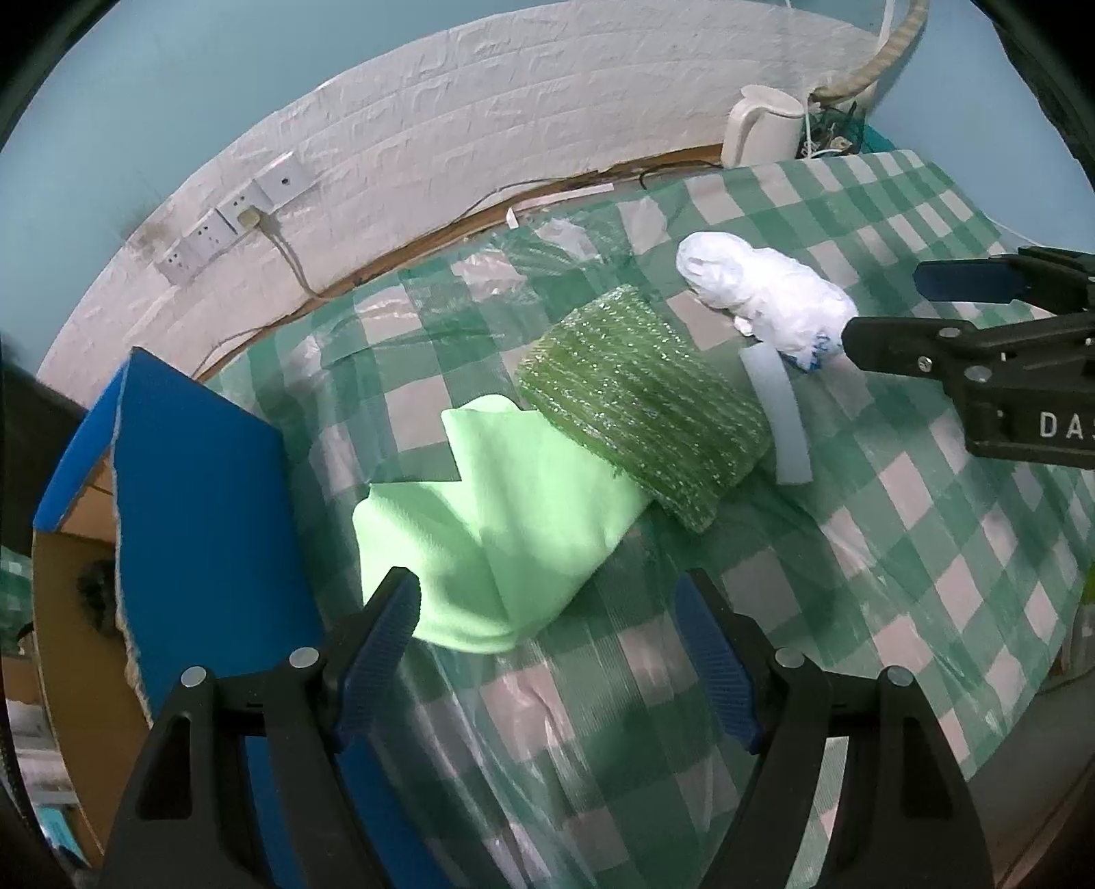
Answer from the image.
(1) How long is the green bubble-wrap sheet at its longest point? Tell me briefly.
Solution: Probably 10.5 cm.
